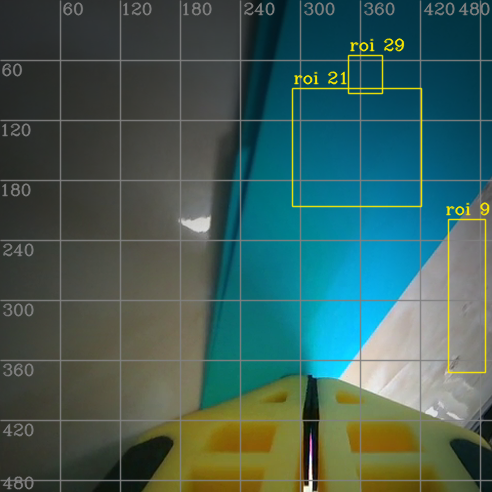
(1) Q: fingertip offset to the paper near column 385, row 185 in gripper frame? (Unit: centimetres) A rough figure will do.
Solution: Along the gripper's own axes, the paper near column 385, row 185 is offset from the fingertips by 2 cm to the right, 5 cm up and 1 cm forward.
